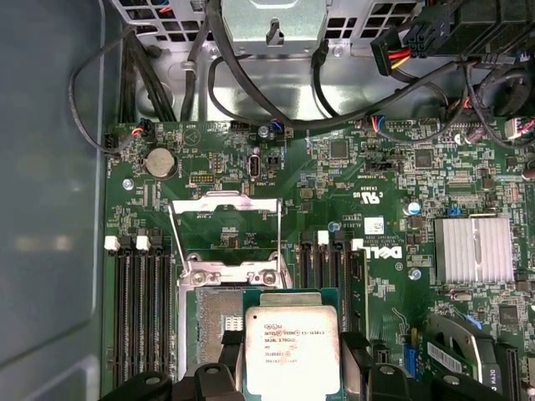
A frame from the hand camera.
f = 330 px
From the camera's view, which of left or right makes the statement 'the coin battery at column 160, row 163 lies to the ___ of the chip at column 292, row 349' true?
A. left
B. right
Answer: A.
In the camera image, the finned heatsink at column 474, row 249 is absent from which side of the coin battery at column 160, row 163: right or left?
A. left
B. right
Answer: A.
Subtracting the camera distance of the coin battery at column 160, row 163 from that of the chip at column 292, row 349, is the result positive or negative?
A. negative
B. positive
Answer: A.
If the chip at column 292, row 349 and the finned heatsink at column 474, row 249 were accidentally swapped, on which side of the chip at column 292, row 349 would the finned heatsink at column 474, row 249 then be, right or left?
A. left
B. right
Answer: A.
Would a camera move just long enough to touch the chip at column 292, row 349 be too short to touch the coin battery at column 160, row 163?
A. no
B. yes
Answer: B.
